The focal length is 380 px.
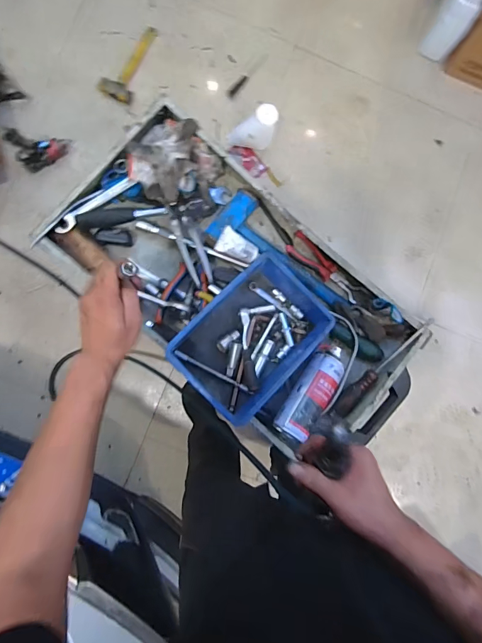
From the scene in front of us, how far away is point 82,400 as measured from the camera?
427 mm

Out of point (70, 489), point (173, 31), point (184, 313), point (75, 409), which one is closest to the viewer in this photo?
point (70, 489)

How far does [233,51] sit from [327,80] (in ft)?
1.302

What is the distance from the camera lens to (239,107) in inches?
57.67

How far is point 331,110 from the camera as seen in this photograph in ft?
4.962

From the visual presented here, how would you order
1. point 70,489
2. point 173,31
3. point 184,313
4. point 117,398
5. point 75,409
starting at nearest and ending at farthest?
1. point 70,489
2. point 75,409
3. point 184,313
4. point 117,398
5. point 173,31

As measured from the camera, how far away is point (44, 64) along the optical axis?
1.429m

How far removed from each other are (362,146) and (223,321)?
1173 millimetres

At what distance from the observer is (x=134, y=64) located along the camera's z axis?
139.7cm

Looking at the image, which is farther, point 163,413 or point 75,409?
point 163,413

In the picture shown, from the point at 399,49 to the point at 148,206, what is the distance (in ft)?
4.839

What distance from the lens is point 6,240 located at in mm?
1359

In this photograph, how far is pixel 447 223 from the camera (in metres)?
1.492

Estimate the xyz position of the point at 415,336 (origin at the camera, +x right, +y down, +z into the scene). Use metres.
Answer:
(0.315, 0.028, 0.682)

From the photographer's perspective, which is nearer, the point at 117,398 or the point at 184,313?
the point at 184,313

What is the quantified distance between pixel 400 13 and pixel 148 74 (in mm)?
1047

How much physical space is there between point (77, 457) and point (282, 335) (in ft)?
1.304

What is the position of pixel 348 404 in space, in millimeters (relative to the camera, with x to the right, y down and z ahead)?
(203, 156, 713)

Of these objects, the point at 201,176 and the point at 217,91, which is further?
the point at 217,91

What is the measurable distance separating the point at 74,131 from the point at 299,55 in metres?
0.931

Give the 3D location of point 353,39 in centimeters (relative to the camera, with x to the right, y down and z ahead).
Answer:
(46.5, -116.6, 156.5)

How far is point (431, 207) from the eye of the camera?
58.20 inches

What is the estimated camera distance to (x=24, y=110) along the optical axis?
1.404m
